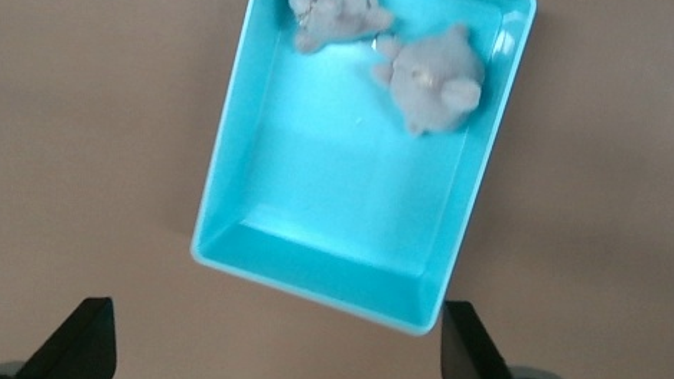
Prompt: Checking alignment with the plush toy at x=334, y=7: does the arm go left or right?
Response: Right.

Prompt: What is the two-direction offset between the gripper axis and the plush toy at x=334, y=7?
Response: 30 millimetres to the right / 136 millimetres up.

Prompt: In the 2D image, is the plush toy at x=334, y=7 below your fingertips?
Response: No.

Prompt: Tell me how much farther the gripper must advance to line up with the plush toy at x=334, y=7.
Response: 361 millimetres.

